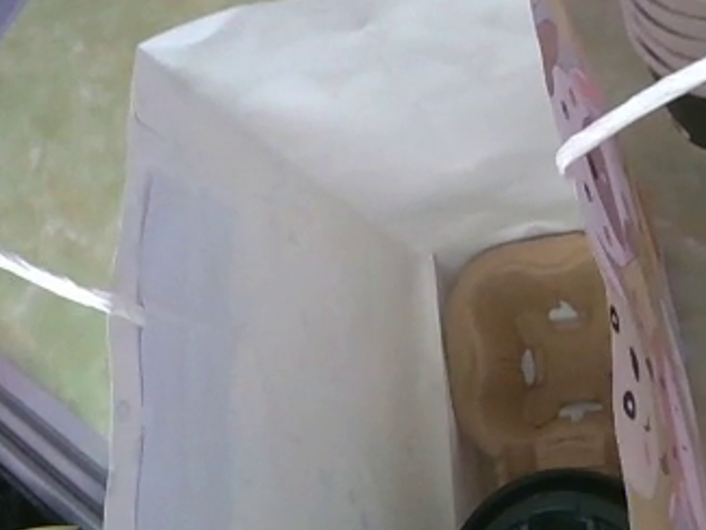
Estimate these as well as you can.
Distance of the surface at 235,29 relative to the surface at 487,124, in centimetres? Approx. 9.1 centimetres.
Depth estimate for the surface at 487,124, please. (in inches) Approx. 11.1 inches.
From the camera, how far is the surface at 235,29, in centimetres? Approx. 23.6 centimetres.
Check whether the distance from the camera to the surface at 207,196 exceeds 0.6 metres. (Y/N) N.
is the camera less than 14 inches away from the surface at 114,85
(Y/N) N.
